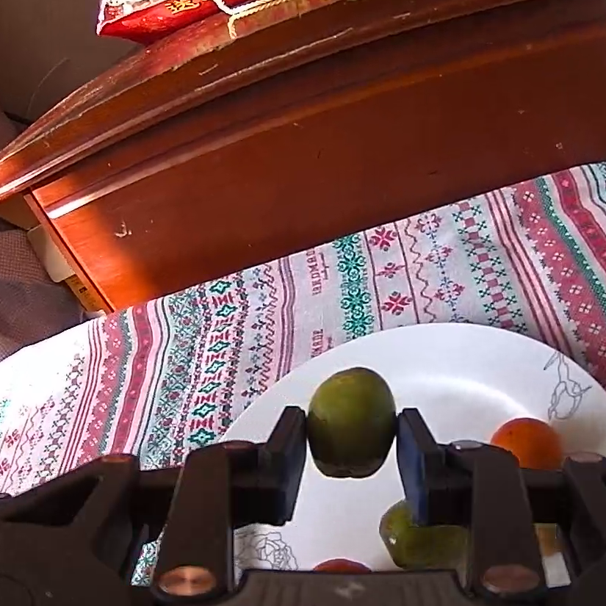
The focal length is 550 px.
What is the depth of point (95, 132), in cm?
31.3
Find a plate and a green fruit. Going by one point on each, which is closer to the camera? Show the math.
Plate: pixel (471, 380), depth ≈ 25.0 cm
Green fruit: pixel (353, 409), depth ≈ 13.7 cm
Comparison: 13.7 < 25.0
Closer to the camera: green fruit
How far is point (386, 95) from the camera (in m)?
0.310
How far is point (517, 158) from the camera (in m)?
0.334
